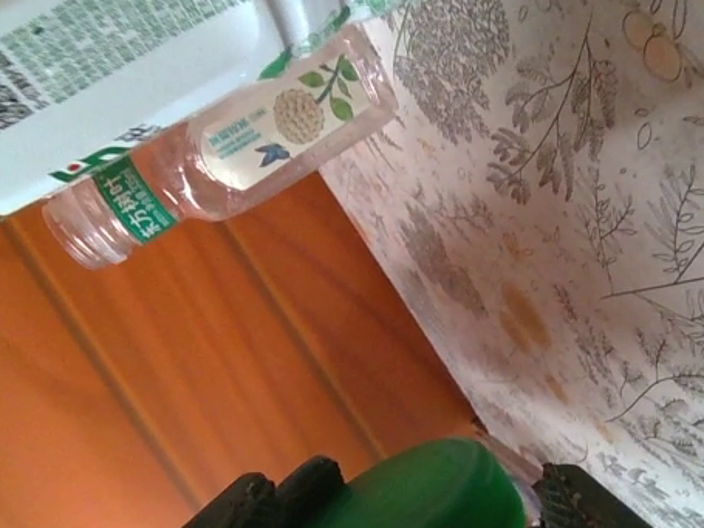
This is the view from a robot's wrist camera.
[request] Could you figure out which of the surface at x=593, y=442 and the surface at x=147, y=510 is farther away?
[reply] Comparing the surface at x=147, y=510 and the surface at x=593, y=442, the more distant object is the surface at x=147, y=510.
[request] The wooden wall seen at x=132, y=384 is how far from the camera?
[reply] As far as I can tell, the wooden wall seen at x=132, y=384 is 27.8 inches from the camera.
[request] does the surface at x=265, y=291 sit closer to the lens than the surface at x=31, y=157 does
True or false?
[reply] False
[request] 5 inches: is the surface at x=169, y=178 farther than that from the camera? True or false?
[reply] True
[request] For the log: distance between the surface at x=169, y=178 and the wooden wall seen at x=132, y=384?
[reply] The 3D distance between the surface at x=169, y=178 and the wooden wall seen at x=132, y=384 comes to 19.8 inches.
